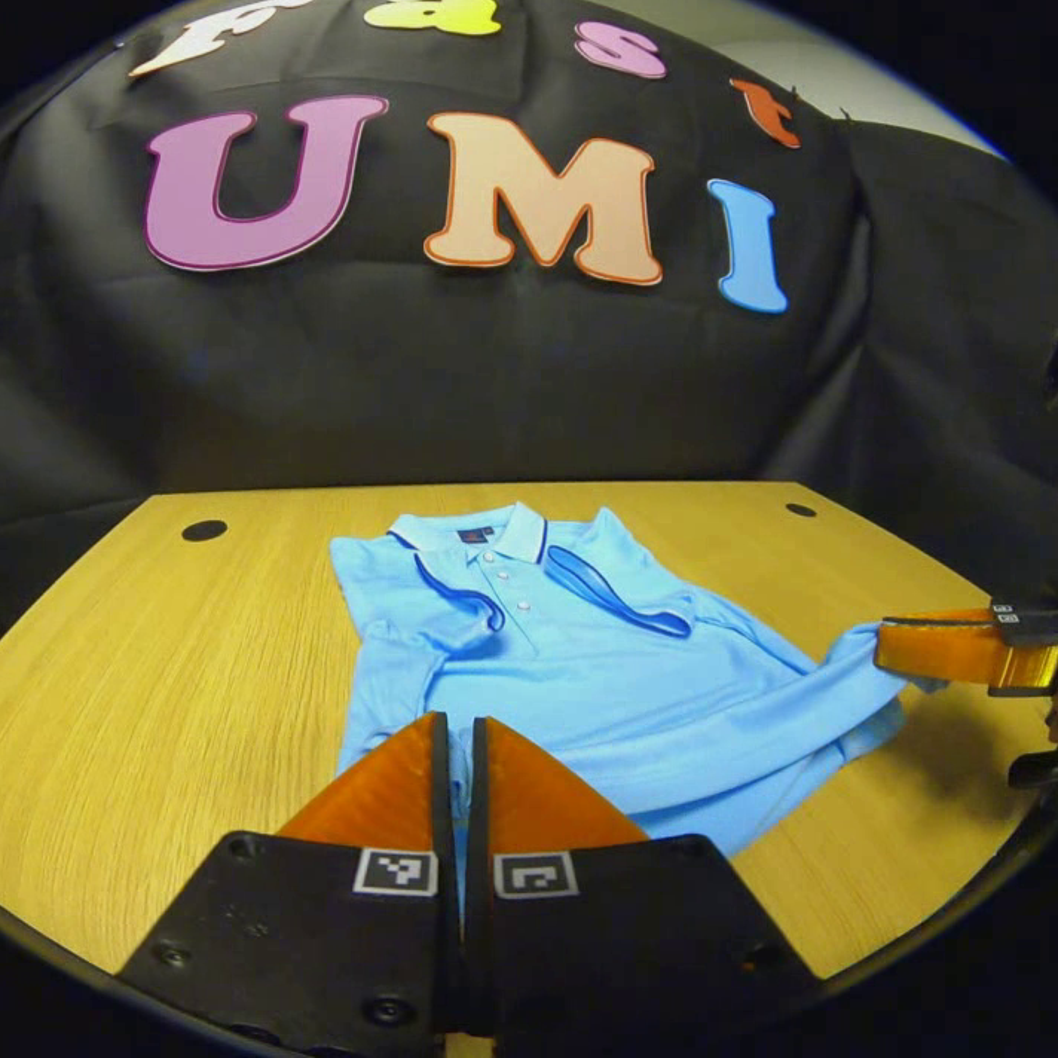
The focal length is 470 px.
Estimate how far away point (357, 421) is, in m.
0.56
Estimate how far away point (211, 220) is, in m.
0.38
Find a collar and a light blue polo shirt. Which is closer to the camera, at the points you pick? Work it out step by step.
Collar: at (427, 532), depth ≈ 46.4 cm
Light blue polo shirt: at (532, 629), depth ≈ 33.9 cm
Depths: 33.9 < 46.4
Closer: light blue polo shirt
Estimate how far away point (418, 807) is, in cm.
9.2
